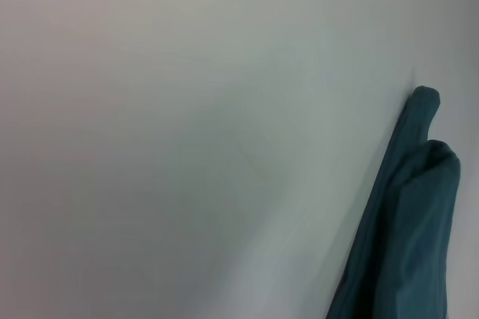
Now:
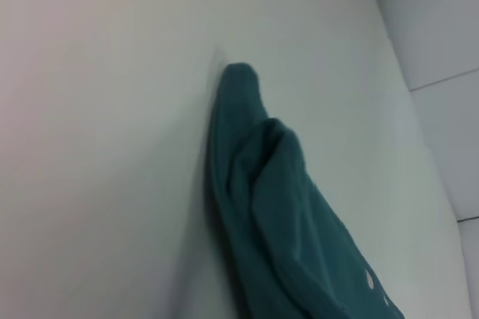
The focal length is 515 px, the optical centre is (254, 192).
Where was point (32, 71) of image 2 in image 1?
[350, 36]
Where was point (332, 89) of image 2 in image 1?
[453, 142]
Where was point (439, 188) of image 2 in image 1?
out of view
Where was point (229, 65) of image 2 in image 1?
[421, 87]
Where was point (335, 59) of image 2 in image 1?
[460, 118]
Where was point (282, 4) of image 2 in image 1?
[450, 54]
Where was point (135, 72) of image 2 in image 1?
[382, 64]
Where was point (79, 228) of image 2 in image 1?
[337, 163]
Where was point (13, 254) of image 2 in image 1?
[314, 160]
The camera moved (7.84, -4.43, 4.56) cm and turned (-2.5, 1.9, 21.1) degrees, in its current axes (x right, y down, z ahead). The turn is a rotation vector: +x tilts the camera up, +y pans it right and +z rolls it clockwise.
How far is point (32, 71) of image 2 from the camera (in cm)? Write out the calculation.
Match in image 1: (350, 36)
Lens distortion: small
Corrected for the turn = (350, 36) rotated by (2.5, -1.9, -21.1) degrees = (267, -9)
Disparity in x = 267 - 32 = 235 px
Pixels from centre = 267 - 254 = 13 px
Depth = (focal length * move right - pixels from centre * move ahead) / disparity = (515 * 7.84 - 13 * 4.56) / 235 = (4037.6 - 59.28) / 235 = 3978.32 / 235 = 16.9 cm
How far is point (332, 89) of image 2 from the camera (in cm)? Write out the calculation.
Match in image 1: (453, 142)
Lens distortion: small
Corrected for the turn = (453, 142) rotated by (2.5, -1.9, -21.1) degrees = (400, 55)
Disparity in x = 400 - 332 = 68 px
Pixels from centre = 400 - 254 = 146 px
Depth = (focal length * move right - pixels from centre * move ahead) / disparity = (515 * 7.84 - 146 * 4.56) / 68 = (4037.6 - 665.76) / 68 = 3371.84 / 68 = 49.6 cm
